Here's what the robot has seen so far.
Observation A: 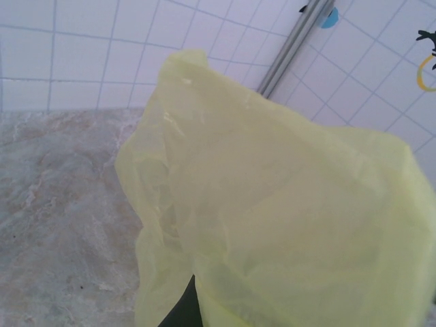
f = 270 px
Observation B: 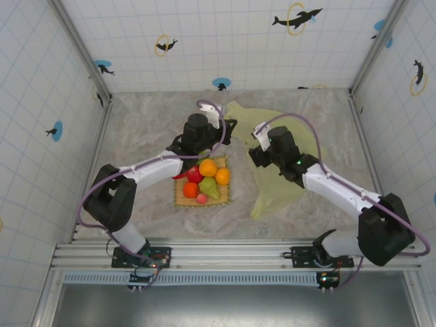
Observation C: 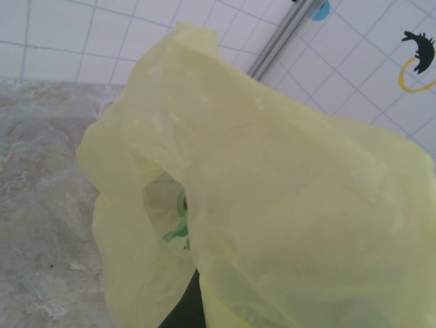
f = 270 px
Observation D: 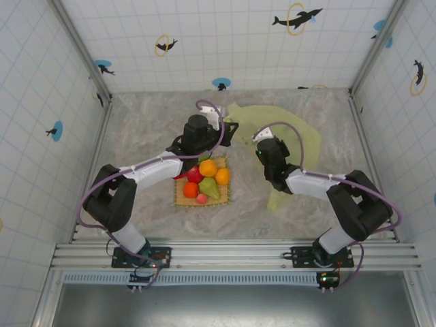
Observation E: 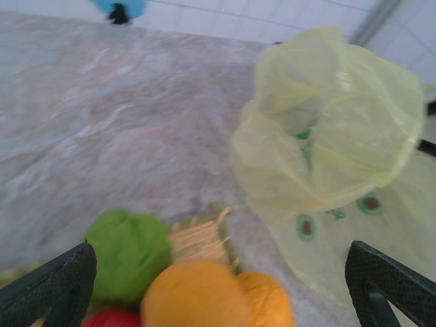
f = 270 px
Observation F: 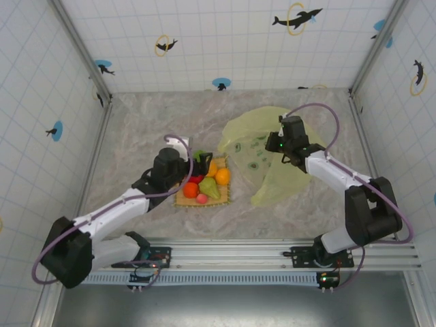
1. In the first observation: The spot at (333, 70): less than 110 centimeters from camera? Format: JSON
{"estimate": true}
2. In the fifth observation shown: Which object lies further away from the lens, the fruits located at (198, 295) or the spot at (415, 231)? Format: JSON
{"estimate": "spot at (415, 231)"}
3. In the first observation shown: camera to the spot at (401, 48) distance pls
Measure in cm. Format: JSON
{"estimate_cm": 52.5}
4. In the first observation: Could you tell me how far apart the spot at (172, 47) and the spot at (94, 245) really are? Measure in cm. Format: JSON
{"estimate_cm": 36.4}
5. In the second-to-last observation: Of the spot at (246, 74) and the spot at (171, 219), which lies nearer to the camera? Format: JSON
{"estimate": "spot at (171, 219)"}
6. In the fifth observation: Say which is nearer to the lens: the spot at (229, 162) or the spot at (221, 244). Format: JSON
{"estimate": "spot at (221, 244)"}
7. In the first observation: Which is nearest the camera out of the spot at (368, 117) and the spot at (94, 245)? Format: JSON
{"estimate": "spot at (94, 245)"}
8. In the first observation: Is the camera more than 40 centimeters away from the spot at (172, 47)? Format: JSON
{"estimate": true}
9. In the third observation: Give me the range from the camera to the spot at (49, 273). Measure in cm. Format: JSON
{"estimate_cm": 24.7}
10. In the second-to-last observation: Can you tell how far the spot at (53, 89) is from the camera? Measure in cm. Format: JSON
{"estimate_cm": 32.8}
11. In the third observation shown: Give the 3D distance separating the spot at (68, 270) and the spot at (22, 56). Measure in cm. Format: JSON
{"estimate_cm": 31.7}
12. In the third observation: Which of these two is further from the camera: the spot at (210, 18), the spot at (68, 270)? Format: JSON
{"estimate": "spot at (210, 18)"}
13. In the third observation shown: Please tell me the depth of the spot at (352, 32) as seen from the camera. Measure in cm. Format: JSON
{"estimate_cm": 57.3}
